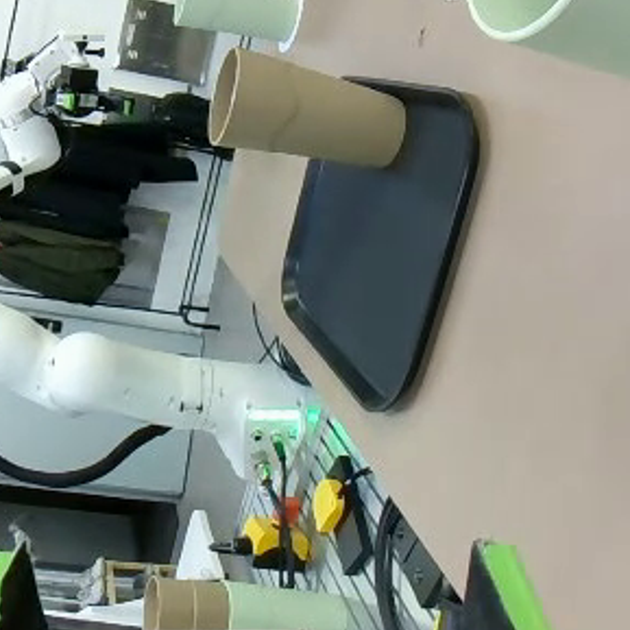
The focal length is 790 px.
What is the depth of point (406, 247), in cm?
63.9
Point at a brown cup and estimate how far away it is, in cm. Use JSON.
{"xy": [275, 105], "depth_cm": 62.0}
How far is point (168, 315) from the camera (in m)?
4.593
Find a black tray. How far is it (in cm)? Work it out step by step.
Pixel: (376, 232)
Endpoints: (337, 374), (416, 86)
Span in pixels = sqrt((416 - 337)^2 + (374 - 86)^2) = 299 px
Real span ≈ 26.5 cm
Depth = focal length * real span / span in pixels = 790 * 26.5 / 299 = 70.0 cm
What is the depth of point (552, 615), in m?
0.402
